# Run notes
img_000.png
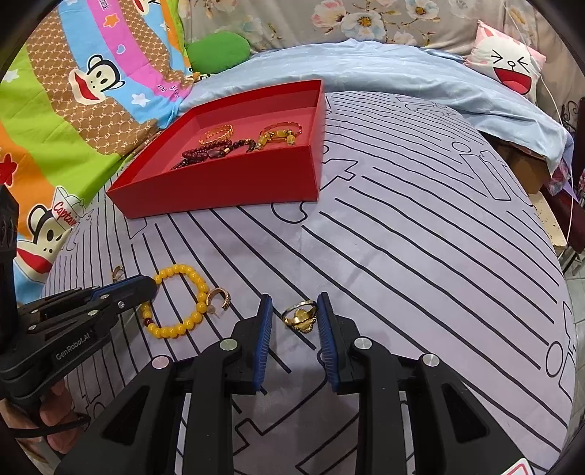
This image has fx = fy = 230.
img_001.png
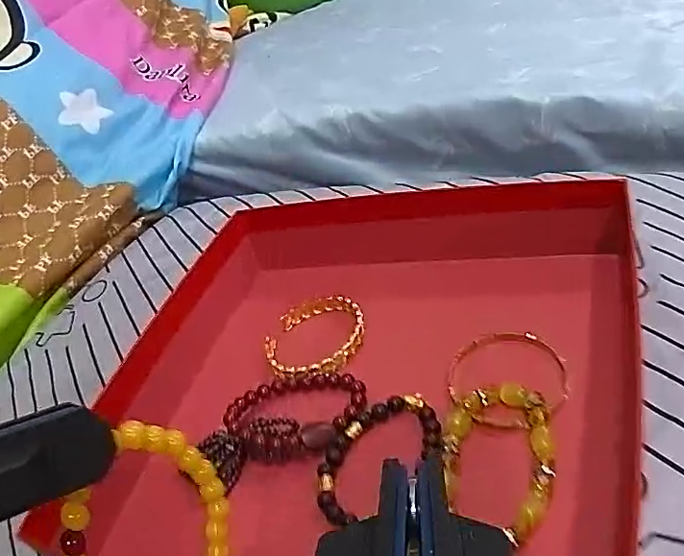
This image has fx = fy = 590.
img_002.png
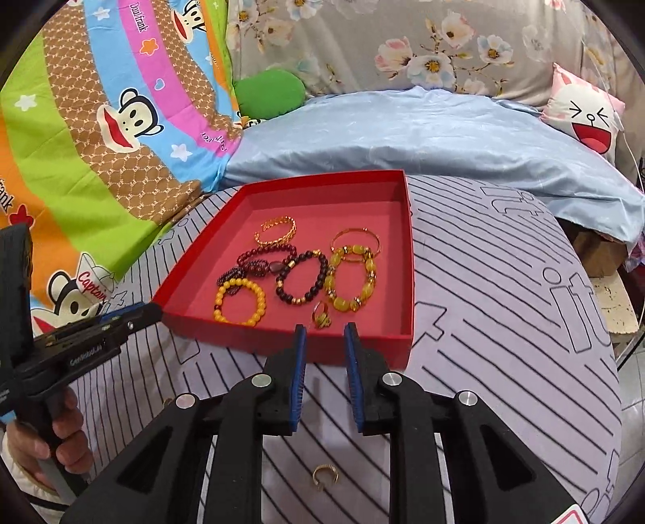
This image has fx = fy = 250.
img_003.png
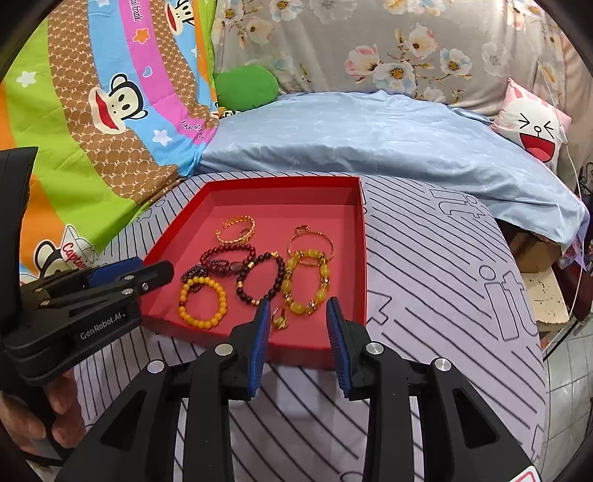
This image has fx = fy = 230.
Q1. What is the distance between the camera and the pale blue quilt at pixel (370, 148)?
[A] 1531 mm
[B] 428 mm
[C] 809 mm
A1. B

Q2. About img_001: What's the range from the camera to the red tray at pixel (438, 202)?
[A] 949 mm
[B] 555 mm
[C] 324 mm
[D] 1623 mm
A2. C

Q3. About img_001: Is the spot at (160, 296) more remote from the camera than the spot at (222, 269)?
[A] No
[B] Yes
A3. B

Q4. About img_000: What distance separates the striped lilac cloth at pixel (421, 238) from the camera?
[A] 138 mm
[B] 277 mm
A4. A

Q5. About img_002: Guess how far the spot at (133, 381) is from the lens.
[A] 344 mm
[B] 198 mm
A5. B

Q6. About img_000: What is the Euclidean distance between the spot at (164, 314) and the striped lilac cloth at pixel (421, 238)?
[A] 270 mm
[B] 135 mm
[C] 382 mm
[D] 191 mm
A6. D

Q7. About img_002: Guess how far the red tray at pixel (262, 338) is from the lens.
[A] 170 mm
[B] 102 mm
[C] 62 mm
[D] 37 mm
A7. A

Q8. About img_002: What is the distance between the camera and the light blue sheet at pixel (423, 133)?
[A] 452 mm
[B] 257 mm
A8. A

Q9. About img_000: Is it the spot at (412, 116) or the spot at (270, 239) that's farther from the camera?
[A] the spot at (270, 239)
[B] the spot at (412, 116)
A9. B

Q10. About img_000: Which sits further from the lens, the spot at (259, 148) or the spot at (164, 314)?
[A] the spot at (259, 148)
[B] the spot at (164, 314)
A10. A

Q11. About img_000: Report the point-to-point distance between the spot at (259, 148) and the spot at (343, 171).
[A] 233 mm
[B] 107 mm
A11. B

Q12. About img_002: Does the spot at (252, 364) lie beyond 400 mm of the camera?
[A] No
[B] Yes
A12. A

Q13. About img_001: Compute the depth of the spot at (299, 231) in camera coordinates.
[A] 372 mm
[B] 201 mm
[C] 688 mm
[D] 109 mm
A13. A

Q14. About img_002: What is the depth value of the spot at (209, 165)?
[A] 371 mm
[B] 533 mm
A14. B

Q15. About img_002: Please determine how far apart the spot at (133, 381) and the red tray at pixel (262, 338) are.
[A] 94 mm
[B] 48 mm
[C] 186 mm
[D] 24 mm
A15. C

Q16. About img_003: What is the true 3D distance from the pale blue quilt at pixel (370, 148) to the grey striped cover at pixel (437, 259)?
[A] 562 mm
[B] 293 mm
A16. B

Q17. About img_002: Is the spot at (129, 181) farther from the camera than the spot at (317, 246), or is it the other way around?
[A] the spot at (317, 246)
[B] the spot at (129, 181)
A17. B

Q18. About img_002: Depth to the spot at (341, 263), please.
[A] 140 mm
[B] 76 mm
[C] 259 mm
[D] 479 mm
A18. C

